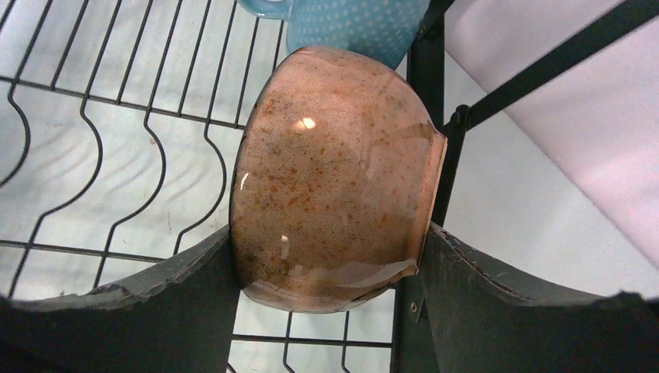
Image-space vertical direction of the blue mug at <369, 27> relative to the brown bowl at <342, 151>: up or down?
up

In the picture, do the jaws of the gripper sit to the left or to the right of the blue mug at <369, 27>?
left

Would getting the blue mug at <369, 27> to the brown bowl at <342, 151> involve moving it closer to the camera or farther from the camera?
closer

